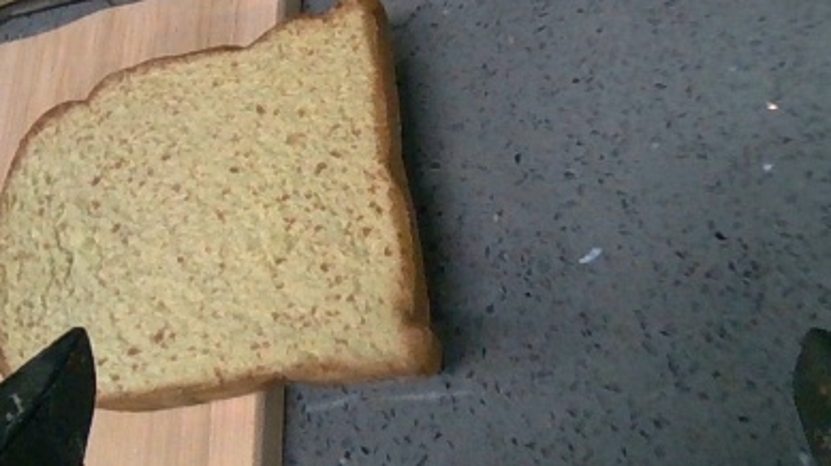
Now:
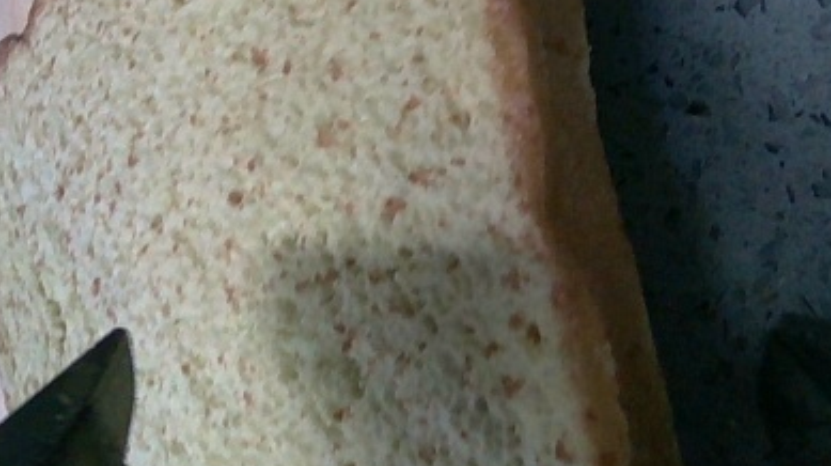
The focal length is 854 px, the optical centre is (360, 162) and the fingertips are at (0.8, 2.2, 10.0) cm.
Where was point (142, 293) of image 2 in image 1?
[154, 225]
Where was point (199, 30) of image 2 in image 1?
[226, 97]
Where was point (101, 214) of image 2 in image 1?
[130, 188]
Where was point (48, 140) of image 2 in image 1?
[92, 154]
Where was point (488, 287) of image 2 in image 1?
[361, 193]
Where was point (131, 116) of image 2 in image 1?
[170, 136]
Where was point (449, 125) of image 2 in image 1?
[351, 134]
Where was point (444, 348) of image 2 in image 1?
[338, 220]
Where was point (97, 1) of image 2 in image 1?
[155, 83]
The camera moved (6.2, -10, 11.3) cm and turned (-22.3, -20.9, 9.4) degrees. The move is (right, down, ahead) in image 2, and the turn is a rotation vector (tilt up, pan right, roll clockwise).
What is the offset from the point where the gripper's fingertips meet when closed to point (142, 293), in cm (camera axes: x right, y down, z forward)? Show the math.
Same point in image 1: (154, 225)
Lens distortion: small
With the camera's turn undone = (154, 225) rotated by (22.3, 20.9, -9.4) degrees = (455, -109)
Parallax in y = -109 - 293 = -402 px
Pixels from centre = -109 - 162 = -271 px
Depth = (focal length × move down - pixels from centre × move ahead) / parallax = (854 × (-10) - (-271) × 11.3) / (-402) = (-8540 - (-3062.3)) / (-402) = -5477.7 / (-402) = 13.6 cm
Right of the camera = (x - centre x) × depth / focal length = (142 - 360) × 13.6 / 854 = -3.5 cm
Down from the camera = (y - centre y) × depth / focal length = (293 - 162) × 13.6 / 854 = 2.1 cm
From the fingertips = (right, down, depth) - fingertips = (-3.5, 2.1, 13.6) - (0.8, 2.2, 10.0) = (-4.3, -0.1, 3.6) cm
Between the fingers? no
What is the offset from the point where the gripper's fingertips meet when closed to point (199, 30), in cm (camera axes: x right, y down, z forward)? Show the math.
Same point in image 1: (226, 97)
Lens distortion: small
With the camera's turn undone = (226, 97) rotated by (22.3, 20.9, -9.4) degrees = (506, -272)
Parallax in x = 506 - 199 = 307 px
Pixels from centre = 506 - 360 = 146 px
Depth = (focal length × move right - pixels from centre × move ahead) / parallax = (854 × 6.2 - 146 × 11.3) / 307 = (5294.8 - 1649.8) / 307 = 3645 / 307 = 11.9 cm
Right of the camera = (x - centre x) × depth / focal length = (199 - 360) × 11.9 / 854 = -2.2 cm
Down from the camera = (y - centre y) × depth / focal length = (30 - 162) × 11.9 / 854 = -1.8 cm
From the fingertips = (right, down, depth) - fingertips = (-2.2, -1.8, 11.9) - (0.8, 2.2, 10.0) = (-3.0, -4.0, 1.9) cm
Between the fingers? no
